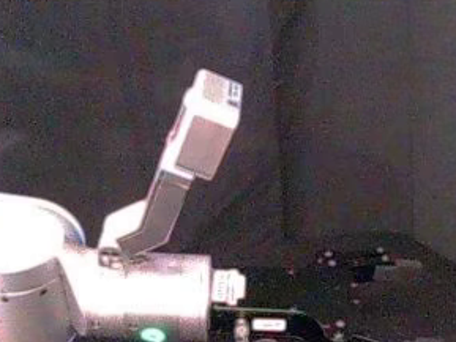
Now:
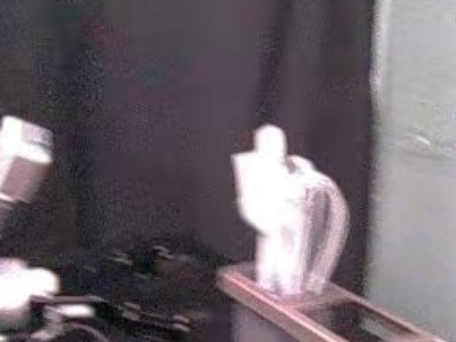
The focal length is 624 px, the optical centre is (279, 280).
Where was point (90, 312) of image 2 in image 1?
[289, 330]
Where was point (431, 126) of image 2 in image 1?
out of view
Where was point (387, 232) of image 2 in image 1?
out of view
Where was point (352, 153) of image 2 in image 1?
out of view
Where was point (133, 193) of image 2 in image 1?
[345, 182]
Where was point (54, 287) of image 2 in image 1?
[244, 294]
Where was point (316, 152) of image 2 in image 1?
out of view
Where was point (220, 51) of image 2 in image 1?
out of view
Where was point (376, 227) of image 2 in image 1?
out of view
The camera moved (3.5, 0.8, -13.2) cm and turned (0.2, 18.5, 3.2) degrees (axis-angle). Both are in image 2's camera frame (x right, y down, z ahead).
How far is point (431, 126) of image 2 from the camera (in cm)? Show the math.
Same point in image 1: out of view, so can't triangulate
Depth ≈ 96.4 cm
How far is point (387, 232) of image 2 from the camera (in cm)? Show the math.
Same point in image 1: out of view, so can't triangulate
Depth ≈ 108.3 cm
